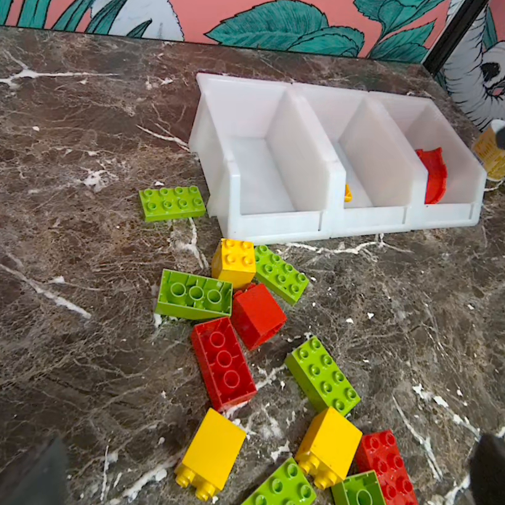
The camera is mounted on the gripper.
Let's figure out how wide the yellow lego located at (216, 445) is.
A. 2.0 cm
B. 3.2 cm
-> B
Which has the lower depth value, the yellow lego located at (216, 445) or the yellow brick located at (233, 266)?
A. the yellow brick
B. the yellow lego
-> B
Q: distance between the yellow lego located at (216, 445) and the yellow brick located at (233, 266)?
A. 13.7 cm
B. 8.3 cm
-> A
